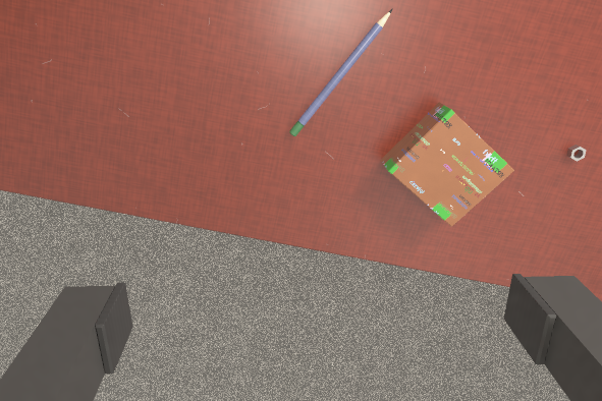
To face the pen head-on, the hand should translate 0.048 meters to the right and 0.004 meters up.
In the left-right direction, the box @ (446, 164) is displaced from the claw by 0.143 meters to the right.
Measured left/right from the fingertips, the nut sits 0.279 meters to the right.
